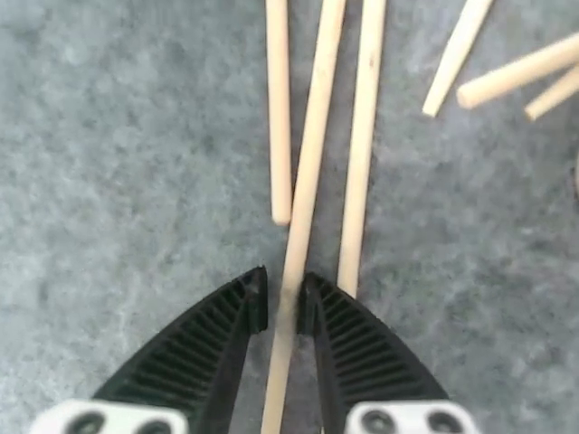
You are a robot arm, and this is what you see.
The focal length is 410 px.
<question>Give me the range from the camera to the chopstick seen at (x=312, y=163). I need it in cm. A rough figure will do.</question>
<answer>12 centimeters</answer>
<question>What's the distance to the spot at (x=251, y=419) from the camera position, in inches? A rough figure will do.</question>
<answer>5 inches</answer>
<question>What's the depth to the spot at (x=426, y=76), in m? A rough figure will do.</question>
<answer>0.12 meters</answer>
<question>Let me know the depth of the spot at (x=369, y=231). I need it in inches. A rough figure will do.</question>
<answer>5 inches</answer>
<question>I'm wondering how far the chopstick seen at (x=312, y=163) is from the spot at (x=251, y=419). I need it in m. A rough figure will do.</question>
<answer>0.08 meters</answer>
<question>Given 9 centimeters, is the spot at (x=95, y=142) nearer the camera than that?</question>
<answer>no</answer>
